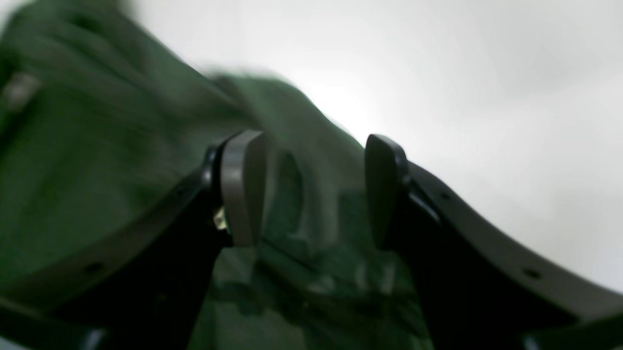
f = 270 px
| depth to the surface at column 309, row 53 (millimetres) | 157 |
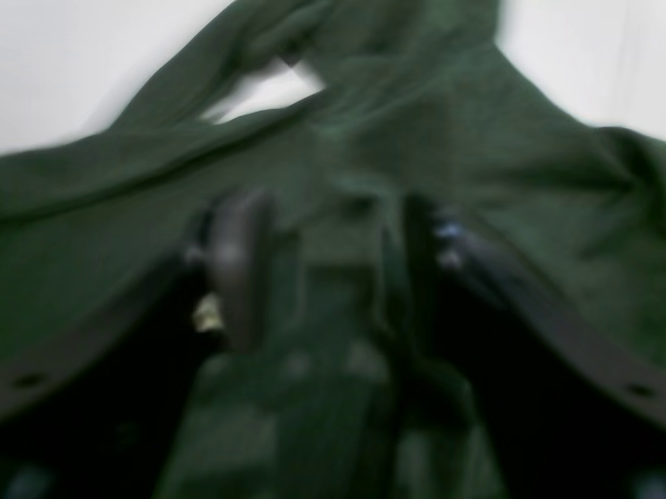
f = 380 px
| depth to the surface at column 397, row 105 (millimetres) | 169 |
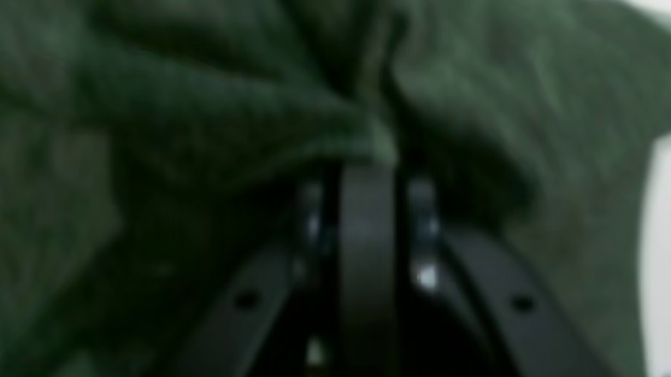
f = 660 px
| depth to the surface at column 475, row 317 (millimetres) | 82 |
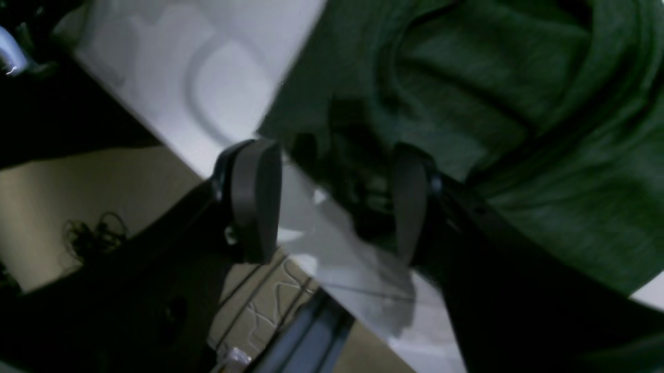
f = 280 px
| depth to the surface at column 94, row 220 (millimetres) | 1889 |
